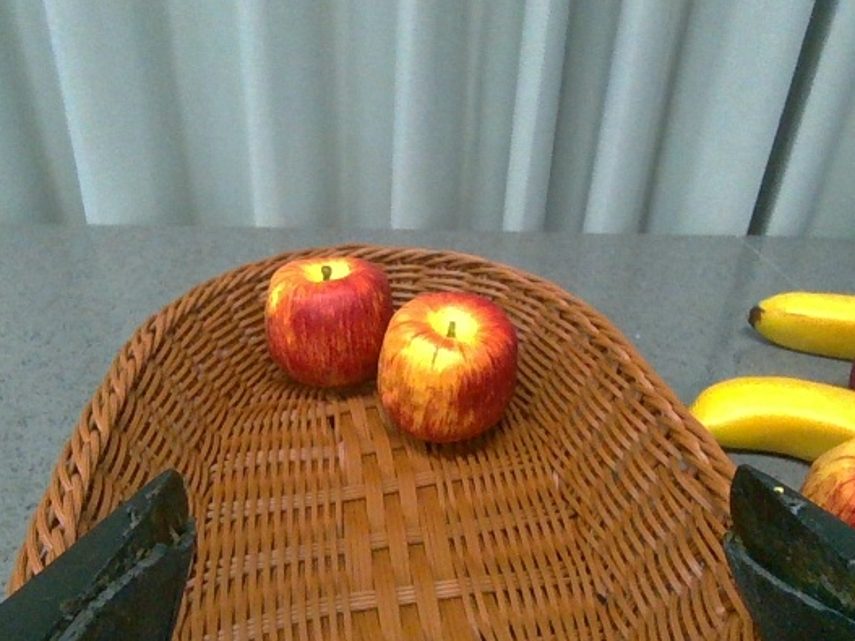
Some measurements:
To reach the long yellow banana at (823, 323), the red apple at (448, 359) would have to move horizontally in the image, toward the right.
The side of the image the brown wicker basket at (531, 570) must move toward to reach the long yellow banana is the right.
Pushing the brown wicker basket at (531, 570) to the long yellow banana moves it, in depth from the camera, farther
Looking at the image, the long yellow banana is positioned relative to the brown wicker basket at (531, 570) in this vertical direction: up.
Against the red apple, in depth from the camera, the long yellow banana is farther.
